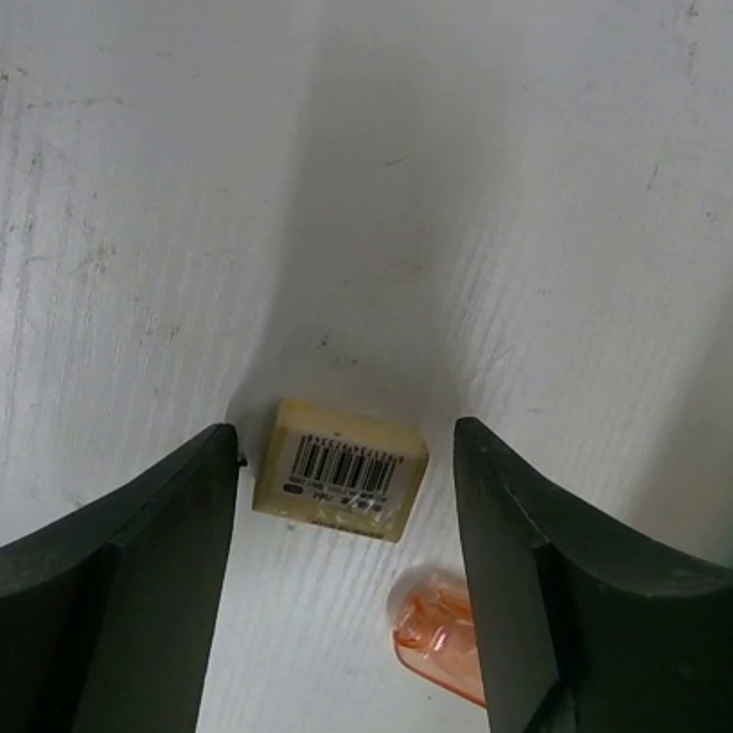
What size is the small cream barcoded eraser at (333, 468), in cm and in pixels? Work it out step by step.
True size: about 3.3 cm
Opposite edges: (268, 452), (418, 489)
Size in pixels = sqrt((418 - 268)^2 + (489 - 452)^2) = 154 px
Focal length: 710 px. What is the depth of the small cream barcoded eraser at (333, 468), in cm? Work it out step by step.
Distance from the camera = focal length * true size / size in pixels = 710 * 3.3 / 154 = 15.2 cm
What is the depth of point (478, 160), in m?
0.138
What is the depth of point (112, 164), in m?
0.132
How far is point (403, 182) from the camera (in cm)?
13.8
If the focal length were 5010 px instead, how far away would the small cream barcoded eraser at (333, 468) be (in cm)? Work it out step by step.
Distance from the camera = focal length * true size / size in pixels = 5010 * 3.3 / 154 = 107.4 cm
